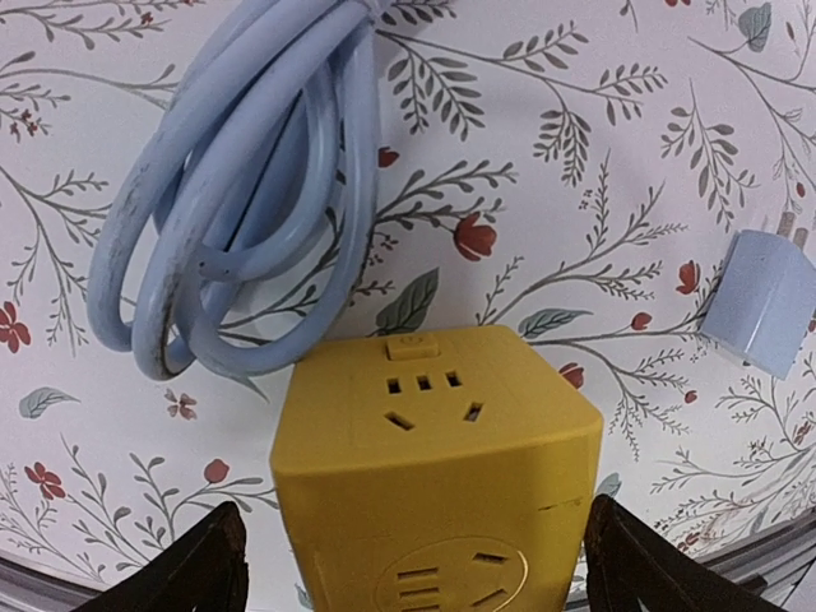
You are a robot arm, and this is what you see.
to point at the yellow cube socket at [434, 446] how must the gripper move in left right and up down
(Unit: centimetres) A rough figure will do.
0 centimetres right, 4 centimetres up
Shift needed to aim at the blue plug at [761, 300], excluding any forward motion in centimetres? A rough figure will do.
12 centimetres right, 4 centimetres up
Looking at this photo, what's the depth of the blue plug at [761, 300] in centimetres? A rough figure will do.
11 centimetres
